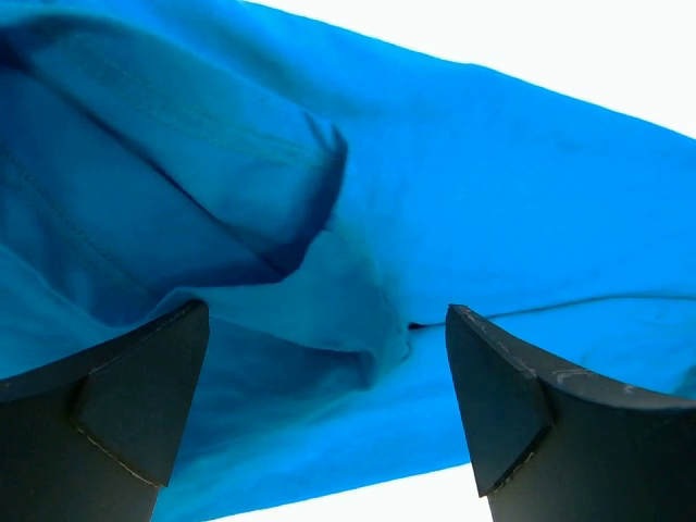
<question>Distance, pixel 610,135 to pixel 401,501 in cm?</question>
<answer>24.3 centimetres</answer>
<question>If you stretched a string from pixel 197,64 straight to pixel 89,199, how long would it be in cm?</question>
<answer>5.4 centimetres</answer>
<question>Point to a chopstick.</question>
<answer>No chopstick in view, so I can't say.</answer>
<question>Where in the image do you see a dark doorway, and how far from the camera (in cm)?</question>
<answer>I'd need a view that shows the dark doorway, and this one doesn't.</answer>
<question>Find the depth of the blue shirt at 457,184. (in cm)</question>
<answer>18.4 centimetres</answer>
